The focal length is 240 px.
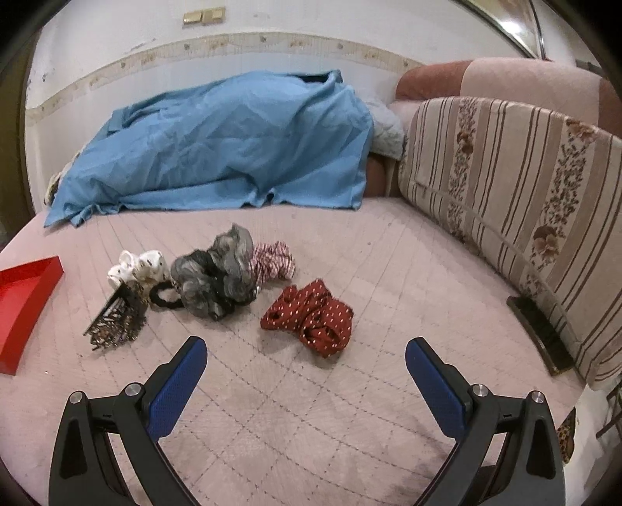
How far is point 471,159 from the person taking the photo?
37.3 cm

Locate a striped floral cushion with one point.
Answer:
[505, 167]

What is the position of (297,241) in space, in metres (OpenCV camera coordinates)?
(-0.016, -0.045, 0.404)

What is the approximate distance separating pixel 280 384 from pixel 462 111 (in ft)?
1.983

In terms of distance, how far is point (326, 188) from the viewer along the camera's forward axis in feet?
1.908

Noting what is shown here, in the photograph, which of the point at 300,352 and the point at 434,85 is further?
the point at 434,85

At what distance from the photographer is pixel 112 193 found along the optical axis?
47.8 cm

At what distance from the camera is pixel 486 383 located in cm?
17.3

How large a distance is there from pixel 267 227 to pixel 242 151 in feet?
0.750

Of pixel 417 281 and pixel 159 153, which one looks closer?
pixel 417 281

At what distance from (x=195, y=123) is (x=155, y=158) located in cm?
13.4

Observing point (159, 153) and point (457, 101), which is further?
point (159, 153)

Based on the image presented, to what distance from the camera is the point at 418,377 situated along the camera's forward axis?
0.299 feet

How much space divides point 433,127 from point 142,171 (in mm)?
758

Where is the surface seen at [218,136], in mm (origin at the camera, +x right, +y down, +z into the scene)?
(-215, -318, 489)

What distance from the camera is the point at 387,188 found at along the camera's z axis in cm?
70.9

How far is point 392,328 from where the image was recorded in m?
0.247

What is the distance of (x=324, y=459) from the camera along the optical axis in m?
0.133
